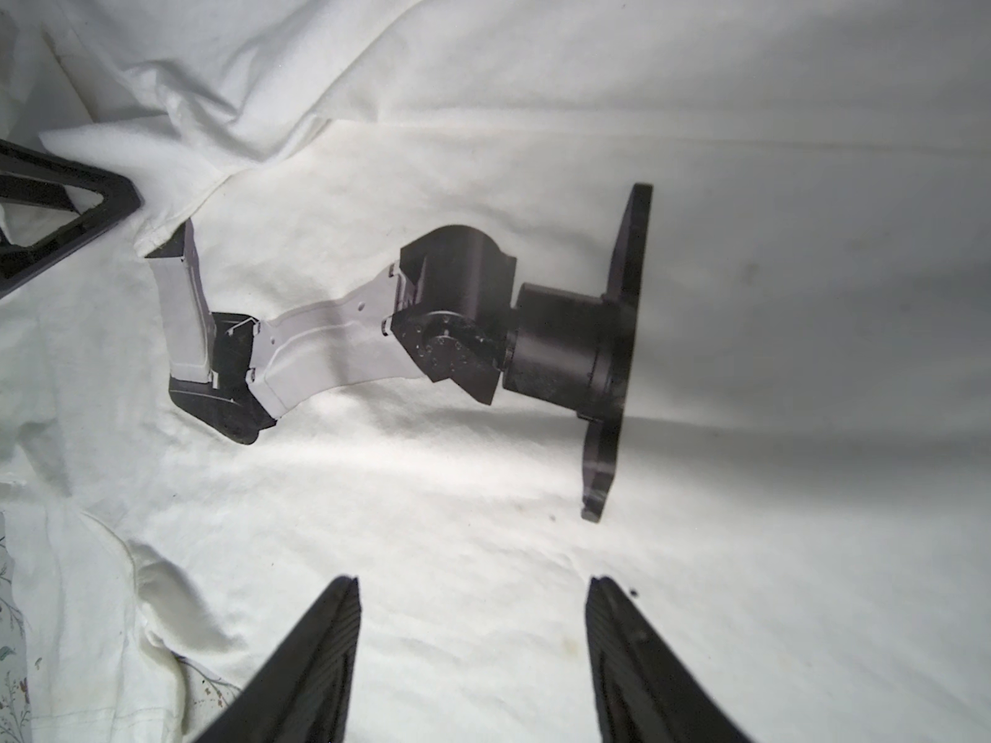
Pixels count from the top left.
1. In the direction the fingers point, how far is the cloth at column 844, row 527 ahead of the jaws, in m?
Estimated 0.03 metres.
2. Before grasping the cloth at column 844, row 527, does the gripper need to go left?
No
